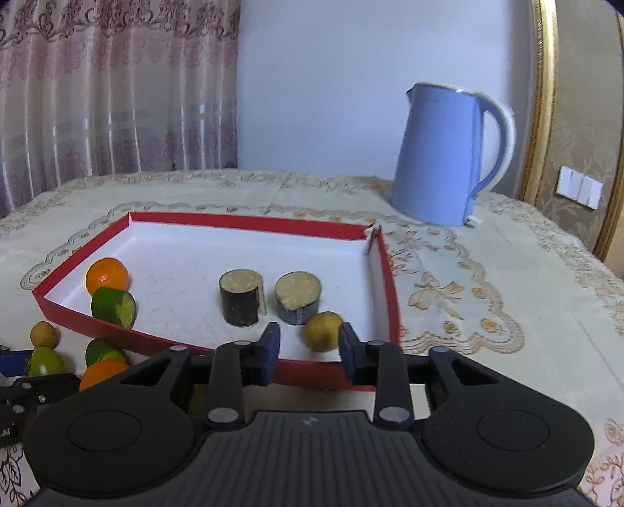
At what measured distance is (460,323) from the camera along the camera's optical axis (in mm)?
238

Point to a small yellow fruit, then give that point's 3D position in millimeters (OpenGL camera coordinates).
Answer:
(322,330), at (9, -48, -194)

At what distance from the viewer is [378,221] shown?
16.84 inches

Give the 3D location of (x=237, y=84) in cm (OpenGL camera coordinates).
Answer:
(-34.1, 82.9, -117.1)

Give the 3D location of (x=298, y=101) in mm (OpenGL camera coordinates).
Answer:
(-46, 661, -1100)

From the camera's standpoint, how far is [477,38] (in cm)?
64.5

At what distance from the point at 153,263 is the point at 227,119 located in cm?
120.1

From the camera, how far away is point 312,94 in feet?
3.481

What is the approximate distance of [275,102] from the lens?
3.755 ft

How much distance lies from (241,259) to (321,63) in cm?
103.6

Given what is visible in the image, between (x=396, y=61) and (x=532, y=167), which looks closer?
(x=532, y=167)

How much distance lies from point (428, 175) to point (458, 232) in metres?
0.102

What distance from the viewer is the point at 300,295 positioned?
216 mm

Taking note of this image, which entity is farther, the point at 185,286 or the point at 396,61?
the point at 396,61

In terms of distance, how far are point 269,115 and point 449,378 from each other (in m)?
1.326

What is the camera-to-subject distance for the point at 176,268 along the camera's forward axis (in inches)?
11.24

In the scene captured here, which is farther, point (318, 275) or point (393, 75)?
point (393, 75)

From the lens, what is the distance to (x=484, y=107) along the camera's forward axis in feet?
1.148
